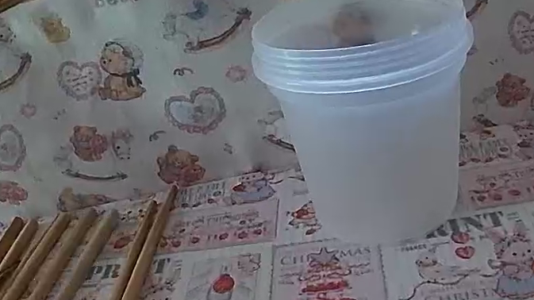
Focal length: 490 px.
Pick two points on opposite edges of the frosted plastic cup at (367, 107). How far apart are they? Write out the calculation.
True size ~ 7.6 cm
Edges: (275, 99), (461, 117)
Apparent size = sqrt((461 - 275)**2 + (117 - 99)**2) = 187 px
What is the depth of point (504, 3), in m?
0.23
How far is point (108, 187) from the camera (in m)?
0.31
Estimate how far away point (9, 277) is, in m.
0.28
